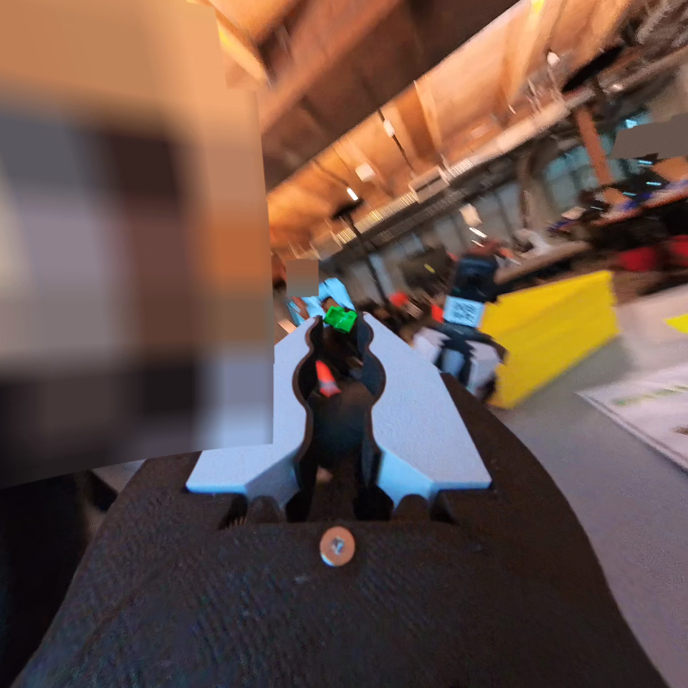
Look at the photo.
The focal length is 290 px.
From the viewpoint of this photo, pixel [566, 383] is 0.402 meters away.
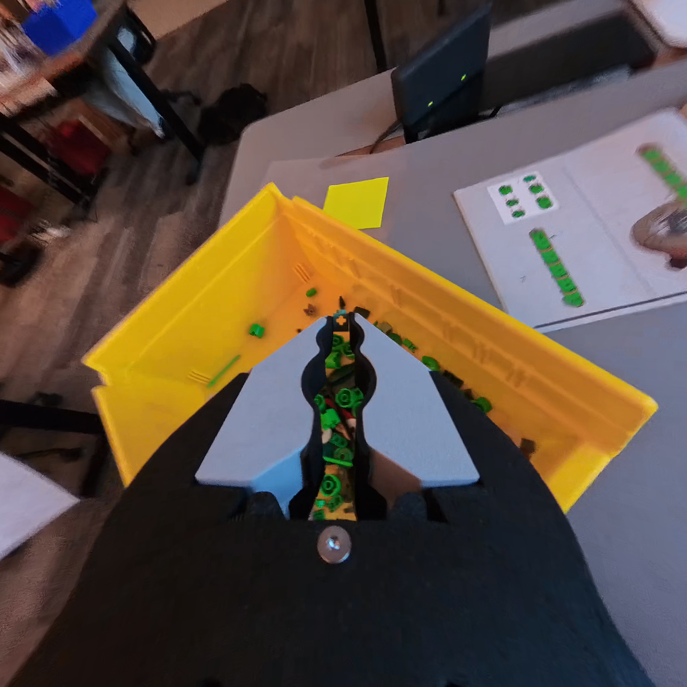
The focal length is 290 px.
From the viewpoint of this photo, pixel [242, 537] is 0.051 meters away.
